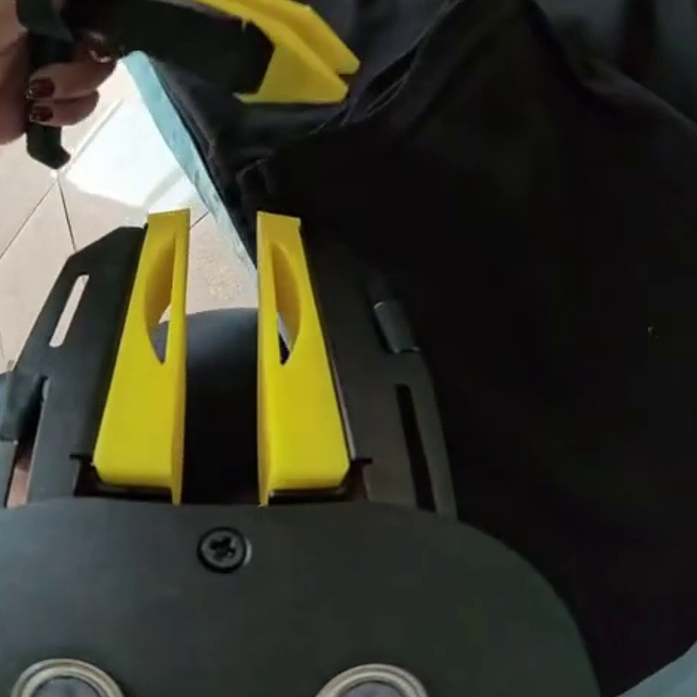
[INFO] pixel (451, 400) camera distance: 16.7 centimeters
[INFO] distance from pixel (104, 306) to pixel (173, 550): 5.2 centimeters
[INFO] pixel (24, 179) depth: 114.8 centimeters
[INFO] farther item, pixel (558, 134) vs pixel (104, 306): pixel (558, 134)
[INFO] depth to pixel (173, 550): 5.0 centimeters
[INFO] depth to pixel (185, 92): 19.3 centimeters
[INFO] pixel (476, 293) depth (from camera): 16.6 centimeters
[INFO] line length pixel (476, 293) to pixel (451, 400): 4.2 centimeters
